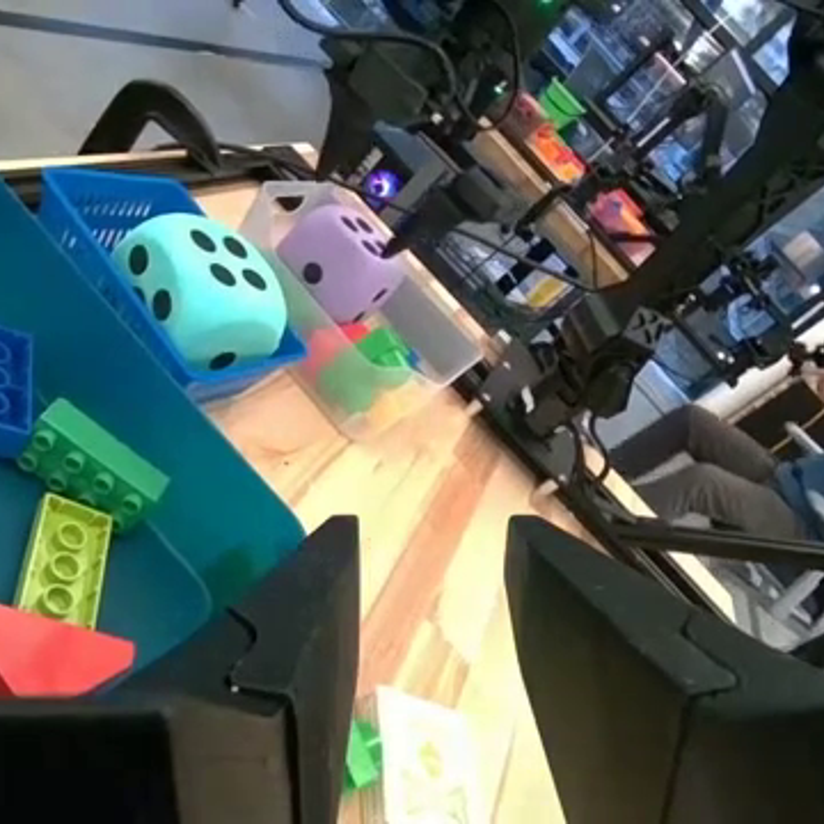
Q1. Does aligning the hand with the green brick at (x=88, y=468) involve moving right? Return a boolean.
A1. false

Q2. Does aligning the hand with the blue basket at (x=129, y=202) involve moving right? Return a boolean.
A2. false

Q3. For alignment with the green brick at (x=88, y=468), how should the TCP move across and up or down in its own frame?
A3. The gripper should go 14.1 cm left and 8.0 cm down.

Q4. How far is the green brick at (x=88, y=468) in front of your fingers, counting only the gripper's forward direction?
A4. Looks like 21.1 cm.

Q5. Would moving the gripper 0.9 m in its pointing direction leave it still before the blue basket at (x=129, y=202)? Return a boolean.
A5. false

